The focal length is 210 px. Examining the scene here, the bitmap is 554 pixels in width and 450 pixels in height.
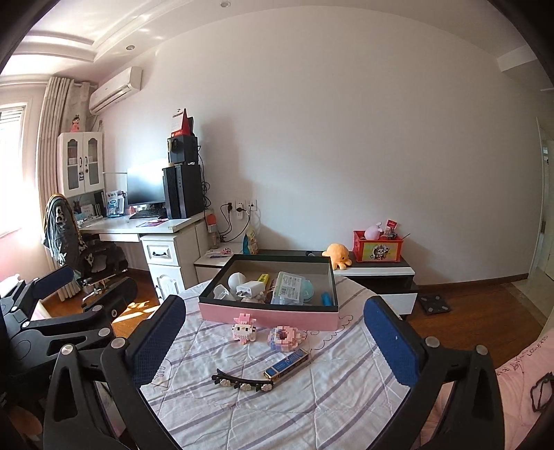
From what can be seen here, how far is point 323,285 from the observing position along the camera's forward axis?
1.765 feet

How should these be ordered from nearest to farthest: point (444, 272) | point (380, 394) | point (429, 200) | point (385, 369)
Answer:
point (380, 394)
point (385, 369)
point (429, 200)
point (444, 272)

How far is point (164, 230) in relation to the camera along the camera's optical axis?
1.187 meters

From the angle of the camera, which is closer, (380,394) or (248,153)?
(380,394)

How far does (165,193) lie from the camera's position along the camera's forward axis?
1.323m

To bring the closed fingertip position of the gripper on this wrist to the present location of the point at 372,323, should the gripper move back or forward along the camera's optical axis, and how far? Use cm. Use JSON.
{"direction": "back", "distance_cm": 3.7}

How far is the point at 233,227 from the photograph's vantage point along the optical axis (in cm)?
166.5

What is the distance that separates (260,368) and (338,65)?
183.4 centimetres

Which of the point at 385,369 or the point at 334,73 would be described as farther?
the point at 334,73

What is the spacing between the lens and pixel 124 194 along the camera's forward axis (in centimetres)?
181.2

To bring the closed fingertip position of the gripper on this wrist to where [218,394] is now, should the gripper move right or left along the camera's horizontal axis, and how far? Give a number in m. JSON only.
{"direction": "left", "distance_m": 0.082}

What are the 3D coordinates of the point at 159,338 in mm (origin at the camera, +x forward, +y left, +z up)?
(75, 49, -43)

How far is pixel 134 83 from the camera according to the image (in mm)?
1385

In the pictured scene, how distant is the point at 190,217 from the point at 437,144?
6.533ft

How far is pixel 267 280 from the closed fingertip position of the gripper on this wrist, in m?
0.457

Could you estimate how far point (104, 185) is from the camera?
1875 mm

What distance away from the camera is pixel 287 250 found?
1629mm

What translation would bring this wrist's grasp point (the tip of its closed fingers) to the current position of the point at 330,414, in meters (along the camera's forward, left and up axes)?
(0.074, -0.075, -0.200)

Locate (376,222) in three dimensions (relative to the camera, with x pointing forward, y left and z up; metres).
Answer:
(1.467, -0.779, 0.113)

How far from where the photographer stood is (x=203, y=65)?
4.389ft

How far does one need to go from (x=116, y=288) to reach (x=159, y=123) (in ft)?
6.674

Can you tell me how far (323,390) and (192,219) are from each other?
1.347 m

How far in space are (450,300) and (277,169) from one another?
1847 mm

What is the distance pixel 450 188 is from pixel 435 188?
164 millimetres

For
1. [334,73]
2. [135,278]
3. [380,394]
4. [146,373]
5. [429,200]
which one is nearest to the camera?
[146,373]

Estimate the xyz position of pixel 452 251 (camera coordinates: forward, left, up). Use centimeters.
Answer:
(137.9, -158.0, -12.3)
